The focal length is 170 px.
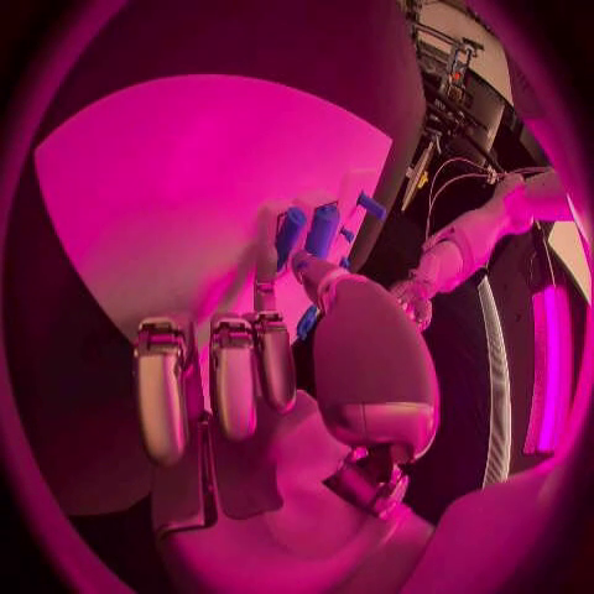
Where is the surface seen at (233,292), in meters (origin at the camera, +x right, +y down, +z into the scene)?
(-0.051, -0.002, 0.137)

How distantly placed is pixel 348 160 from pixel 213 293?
0.176 metres

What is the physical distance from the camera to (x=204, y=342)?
0.457 ft

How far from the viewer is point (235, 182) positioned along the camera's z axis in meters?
0.085

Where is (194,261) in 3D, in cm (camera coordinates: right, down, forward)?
(-6.0, -1.7, 9.2)

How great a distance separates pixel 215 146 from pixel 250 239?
2.38 inches

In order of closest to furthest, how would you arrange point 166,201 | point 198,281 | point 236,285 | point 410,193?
point 166,201 < point 198,281 < point 236,285 < point 410,193

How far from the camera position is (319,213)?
0.422 feet

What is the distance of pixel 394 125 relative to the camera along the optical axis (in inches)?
7.97

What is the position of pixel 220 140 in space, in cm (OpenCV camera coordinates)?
(-3.6, -6.2, 6.5)

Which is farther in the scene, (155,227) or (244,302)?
(244,302)

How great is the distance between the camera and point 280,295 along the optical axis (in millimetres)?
212

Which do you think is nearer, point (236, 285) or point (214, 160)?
point (214, 160)

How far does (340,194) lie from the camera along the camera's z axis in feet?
0.615

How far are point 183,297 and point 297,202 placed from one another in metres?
0.104

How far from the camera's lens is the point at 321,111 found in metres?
0.097

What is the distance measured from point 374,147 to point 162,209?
261mm

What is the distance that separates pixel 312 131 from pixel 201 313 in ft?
0.461

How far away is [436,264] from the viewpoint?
275mm

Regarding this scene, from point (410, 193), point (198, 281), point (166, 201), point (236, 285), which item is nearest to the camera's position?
point (166, 201)

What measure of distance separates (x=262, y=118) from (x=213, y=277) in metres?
0.089

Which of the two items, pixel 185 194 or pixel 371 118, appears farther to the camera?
pixel 371 118

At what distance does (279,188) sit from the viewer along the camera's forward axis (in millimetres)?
113
